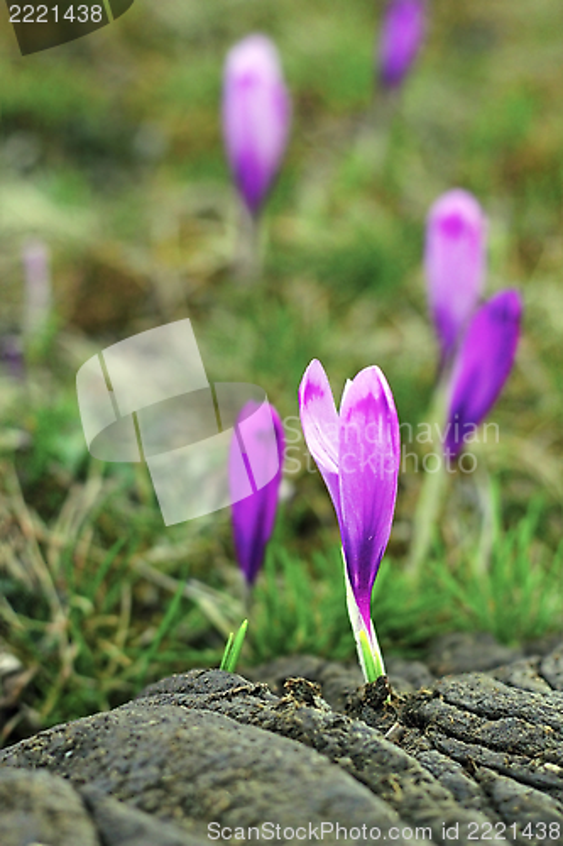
**What's the end-to-end length of the crocus sprout at (x=357, y=483) (cm)? Answer in a sentence.**
It's about 7.6 cm long.

**What's the end-to-end length of the crocus bud at (x=256, y=477) (cm)? Answer in a sentence.**
It's about 5.7 cm long.

**Quick one: is the crocus bud at (x=256, y=477) under 3 cm wide?**
Yes.

**Tell me which of the crocus bud at (x=256, y=477) and the crocus sprout at (x=357, y=483) sits nearer to the lens. Answer in a sentence.**
The crocus sprout sits closer.

